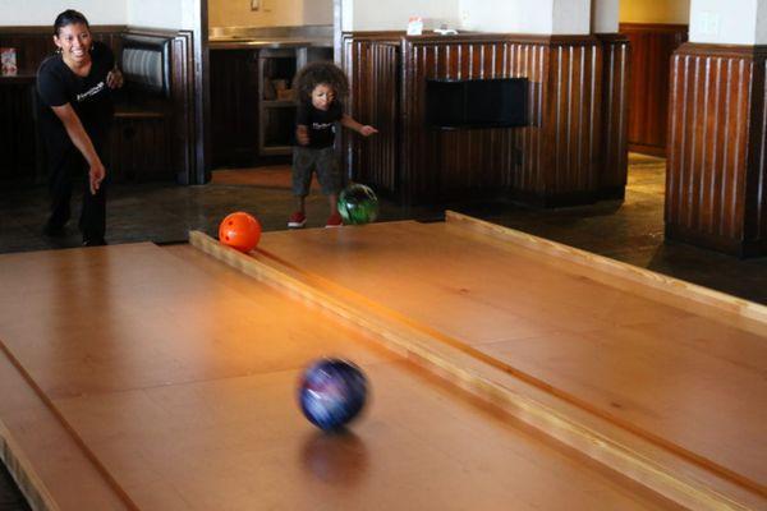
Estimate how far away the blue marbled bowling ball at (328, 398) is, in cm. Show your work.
Edge pixels: (333, 357), (333, 431)
True size ≈ 19.5 cm
Apparent size = 431 − 357 = 74 px
Focal length ≈ 1300 px
Depth = focal length × true size / apparent size = 1300 × 19.5 / 74 = 342.6 cm
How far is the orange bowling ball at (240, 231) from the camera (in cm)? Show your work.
Edge pixels: (217, 231), (262, 231)
True size ≈ 19.3 cm
Apparent size = 262 − 217 = 45 px
Depth = focal length × true size / apparent size = 1300 × 19.3 / 45 = 557.6 cm
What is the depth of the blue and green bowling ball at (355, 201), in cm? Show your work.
Edge pixels: (337, 204), (378, 204)
True size ≈ 21.5 cm
Apparent size = 378 − 337 = 41 px
Depth = focal length × true size / apparent size = 1300 × 21.5 / 41 = 681.7 cm
